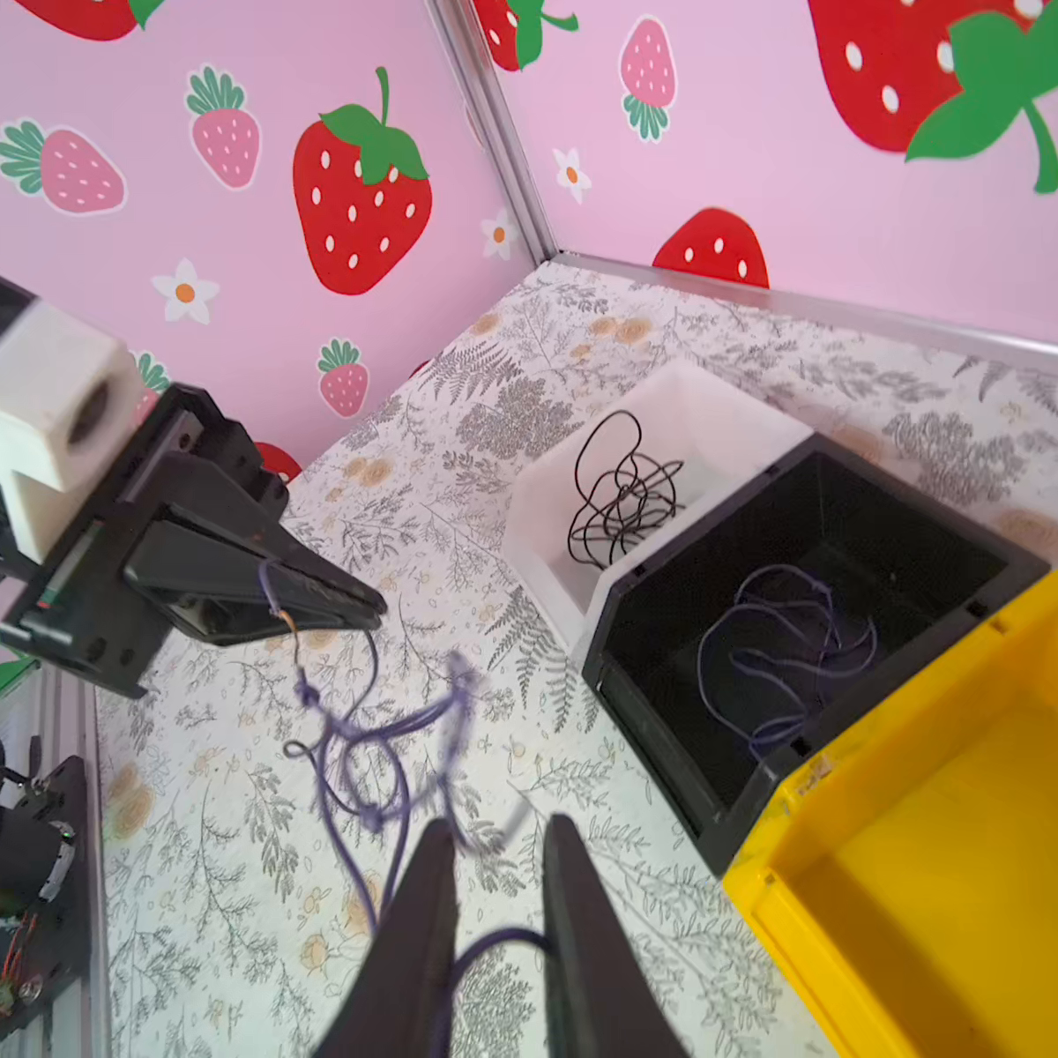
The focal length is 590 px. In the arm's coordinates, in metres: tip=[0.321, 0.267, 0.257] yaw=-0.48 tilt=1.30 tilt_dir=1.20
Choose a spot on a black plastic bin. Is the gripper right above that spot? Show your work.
Black plastic bin: at (910, 563)
Where the gripper would land: (501, 856)
Gap right in the image ≈ 0.148 m
Gap up in the image ≈ 0.176 m
Image right, in the arm's axes = (cos(yaw), sin(yaw)) = (cos(-0.48), sin(-0.48)) = (0.887, -0.462)
Image up, in the arm's axes = (-sin(yaw), cos(yaw)) = (0.462, 0.887)
Move = gap right × image right + gap up × image up = 0.148 × (0.887, -0.462) + 0.176 × (0.462, 0.887) = (0.213, 0.088) m
Target = tip + move = (0.321, 0.267) + (0.213, 0.088) = (0.534, 0.355) m
Distance to move = √(0.213² + 0.088²) = 0.230 m
Lined up (within 0.02 m)? 0.230 ≥ 0.02, so no
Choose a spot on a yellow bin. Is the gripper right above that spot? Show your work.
Yellow bin: at (1051, 865)
Where the gripper would land: (501, 856)
Gap right in the image ≈ 0.147 m
Gap up in the image ≈ 0.053 m
Image right, in the arm's axes = (cos(yaw), sin(yaw)) = (cos(-0.48), sin(-0.48)) = (0.887, -0.462)
Image up, in the arm's axes = (-sin(yaw), cos(yaw)) = (0.462, 0.887)
Move = gap right × image right + gap up × image up = 0.147 × (0.887, -0.462) + 0.053 × (0.462, 0.887) = (0.155, -0.021) m
Target = tip + move = (0.321, 0.267) + (0.155, -0.021) = (0.476, 0.246) m
Distance to move = √(0.155² + (-0.021)²) = 0.156 m
Lined up (within 0.02 m)? 0.156 ≥ 0.02, so no
